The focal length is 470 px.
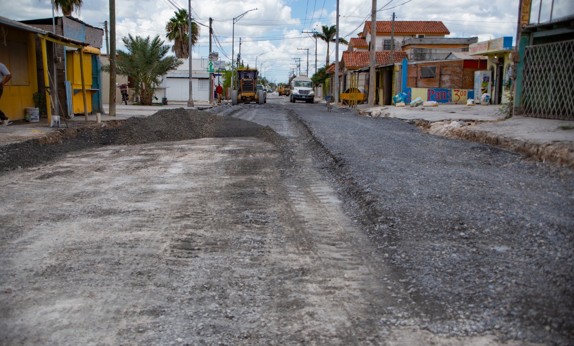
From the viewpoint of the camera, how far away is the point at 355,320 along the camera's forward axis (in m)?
3.06

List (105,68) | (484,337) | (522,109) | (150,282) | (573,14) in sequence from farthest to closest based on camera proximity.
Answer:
(105,68) > (522,109) > (573,14) > (150,282) > (484,337)

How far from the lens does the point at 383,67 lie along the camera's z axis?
1331 inches

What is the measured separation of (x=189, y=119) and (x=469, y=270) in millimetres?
14445

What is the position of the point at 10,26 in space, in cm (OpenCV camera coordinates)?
(-722, -382, 1230)

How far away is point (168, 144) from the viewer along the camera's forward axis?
464 inches

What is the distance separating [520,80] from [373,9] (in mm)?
17194

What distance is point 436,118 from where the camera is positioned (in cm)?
1692

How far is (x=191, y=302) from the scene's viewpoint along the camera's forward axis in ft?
10.7

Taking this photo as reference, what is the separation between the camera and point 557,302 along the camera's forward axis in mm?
3023

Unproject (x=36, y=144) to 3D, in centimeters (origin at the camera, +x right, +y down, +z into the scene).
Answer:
(-541, -61, 1018)

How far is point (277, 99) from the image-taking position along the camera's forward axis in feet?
211

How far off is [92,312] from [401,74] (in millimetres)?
29922

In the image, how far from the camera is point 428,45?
2272 inches

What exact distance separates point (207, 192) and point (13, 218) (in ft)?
7.68

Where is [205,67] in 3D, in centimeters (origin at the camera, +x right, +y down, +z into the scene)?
(-964, -1243, 5544)

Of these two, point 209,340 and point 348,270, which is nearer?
point 209,340

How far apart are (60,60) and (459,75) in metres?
23.2

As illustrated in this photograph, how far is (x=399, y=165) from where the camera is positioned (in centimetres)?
789

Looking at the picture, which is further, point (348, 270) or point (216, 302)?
point (348, 270)

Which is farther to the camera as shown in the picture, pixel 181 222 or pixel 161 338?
pixel 181 222

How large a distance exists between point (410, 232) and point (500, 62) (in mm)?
24703

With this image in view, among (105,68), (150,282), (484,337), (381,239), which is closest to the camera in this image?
(484,337)
